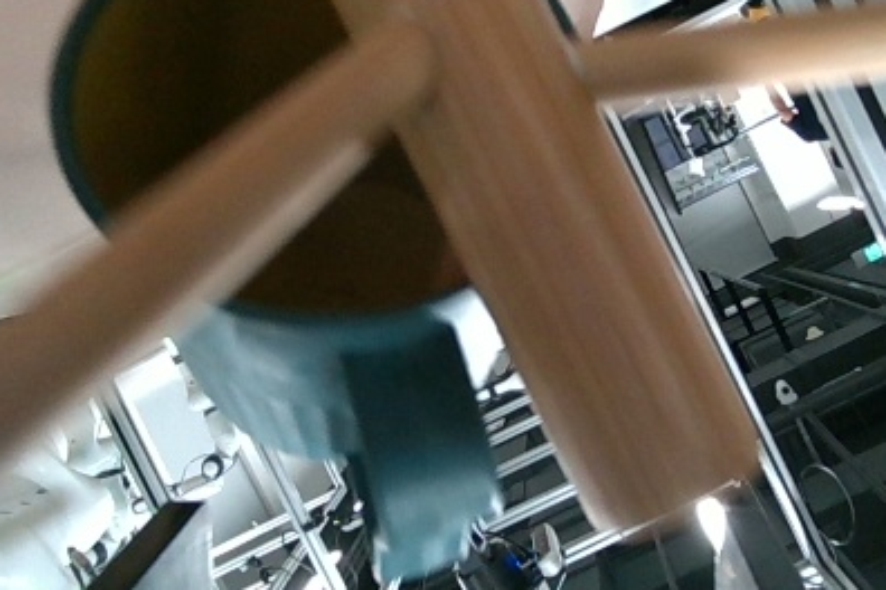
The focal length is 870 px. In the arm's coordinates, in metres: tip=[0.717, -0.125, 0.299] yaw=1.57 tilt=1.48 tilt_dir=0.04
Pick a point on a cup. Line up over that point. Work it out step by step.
Cup: pixel (224, 41)
Spot straight below the gripper: (239, 117)
Offset right in the image ≈ 0.006 m
Offset up in the image ≈ 0.008 m
Image right, in the arm's axes = (cos(yaw), sin(yaw)) = (cos(1.57), sin(1.57)) = (0.001, 1.000)
Image up, in the arm's axes = (-sin(yaw), cos(yaw)) = (-1.000, 0.001)
Move = offset right × image right + offset up × image up = 0.006 × (0.001, 1.000) + 0.008 × (-1.000, 0.001) = (-0.008, 0.006) m
New position = tip + move = (0.717, -0.125) + (-0.008, 0.006) = (0.709, -0.119) m
Length of the move = √((-0.008)² + 0.006²) = 0.010 m
Lined up before moving (within 0.02 m)? 0.010 < 0.02, so yes
